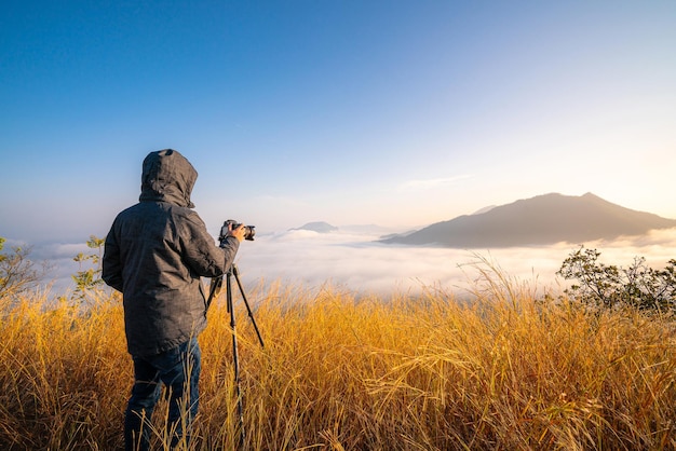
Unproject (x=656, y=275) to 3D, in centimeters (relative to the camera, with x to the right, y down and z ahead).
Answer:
(651, 103, 575)

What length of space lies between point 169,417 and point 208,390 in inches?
23.5

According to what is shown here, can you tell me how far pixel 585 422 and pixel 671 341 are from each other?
42.0 inches

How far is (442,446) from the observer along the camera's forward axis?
1653 millimetres

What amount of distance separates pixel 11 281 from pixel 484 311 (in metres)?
10.8

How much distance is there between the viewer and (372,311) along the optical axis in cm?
405

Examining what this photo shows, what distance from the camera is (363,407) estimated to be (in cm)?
208

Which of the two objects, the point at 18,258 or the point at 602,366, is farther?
the point at 18,258

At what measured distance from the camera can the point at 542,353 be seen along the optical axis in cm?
198

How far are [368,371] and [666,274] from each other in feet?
23.2

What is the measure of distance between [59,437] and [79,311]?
6.95ft

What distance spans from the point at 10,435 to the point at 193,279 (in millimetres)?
1693

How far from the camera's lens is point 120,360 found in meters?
2.68

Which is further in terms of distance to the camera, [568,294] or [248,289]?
[248,289]

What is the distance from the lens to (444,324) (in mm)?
2465

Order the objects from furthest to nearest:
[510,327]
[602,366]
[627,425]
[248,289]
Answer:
[248,289]
[510,327]
[602,366]
[627,425]

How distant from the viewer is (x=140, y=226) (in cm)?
173

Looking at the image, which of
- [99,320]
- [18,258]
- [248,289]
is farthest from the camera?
[18,258]

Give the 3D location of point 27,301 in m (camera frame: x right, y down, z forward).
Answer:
(-3.87, 0.95, 3.50)

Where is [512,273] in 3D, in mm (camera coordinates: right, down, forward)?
(1679, 463, 2701)

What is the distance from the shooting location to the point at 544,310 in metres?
2.38

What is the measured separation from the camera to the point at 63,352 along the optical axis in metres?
2.75
